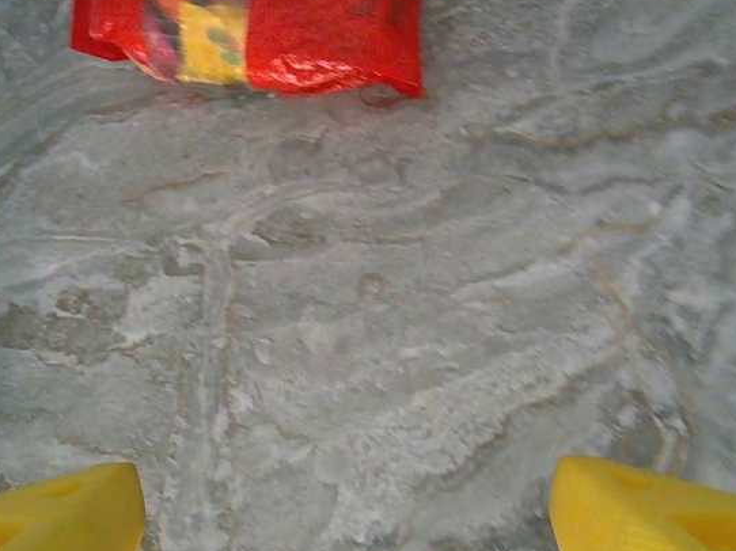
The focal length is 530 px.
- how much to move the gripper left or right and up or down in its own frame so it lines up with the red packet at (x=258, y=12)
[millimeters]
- It's 35 mm left and 81 mm up.
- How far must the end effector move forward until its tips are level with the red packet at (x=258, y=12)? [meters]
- The red packet at (x=258, y=12) is 0.179 m ahead.
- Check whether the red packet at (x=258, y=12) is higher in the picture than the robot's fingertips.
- Yes.
